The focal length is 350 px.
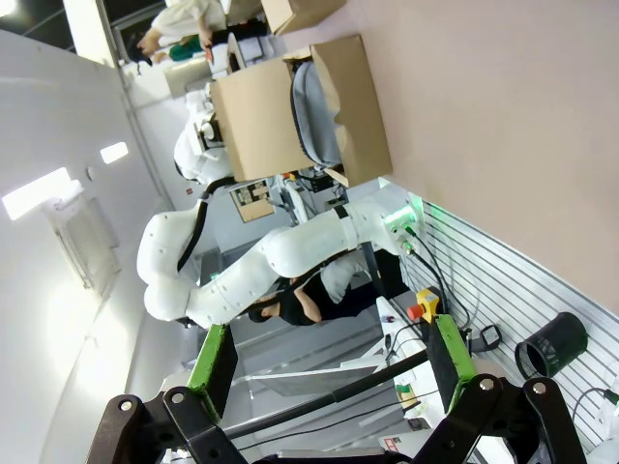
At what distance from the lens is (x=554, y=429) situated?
6.8 cm

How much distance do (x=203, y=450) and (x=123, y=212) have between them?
14.495 ft

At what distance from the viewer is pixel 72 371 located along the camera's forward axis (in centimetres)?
187.6

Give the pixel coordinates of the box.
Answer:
[286,110]

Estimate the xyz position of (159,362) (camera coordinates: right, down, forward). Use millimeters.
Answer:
(-1514, 1233, 3178)

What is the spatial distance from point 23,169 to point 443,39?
3032 mm

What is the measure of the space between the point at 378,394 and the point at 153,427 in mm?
3382

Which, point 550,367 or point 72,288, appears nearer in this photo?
point 550,367

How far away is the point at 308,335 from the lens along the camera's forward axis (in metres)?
4.115

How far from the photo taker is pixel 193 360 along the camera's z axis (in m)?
3.866

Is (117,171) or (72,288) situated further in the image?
(117,171)

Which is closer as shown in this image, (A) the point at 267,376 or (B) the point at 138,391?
(A) the point at 267,376

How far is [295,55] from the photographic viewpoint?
1.806ft

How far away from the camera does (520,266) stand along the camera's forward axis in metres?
0.541

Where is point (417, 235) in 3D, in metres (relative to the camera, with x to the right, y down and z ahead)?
(0.275, -0.013, 0.872)

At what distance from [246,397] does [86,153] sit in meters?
3.288

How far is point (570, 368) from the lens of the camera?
1.494 ft

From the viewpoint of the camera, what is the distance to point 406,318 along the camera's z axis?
101.2cm
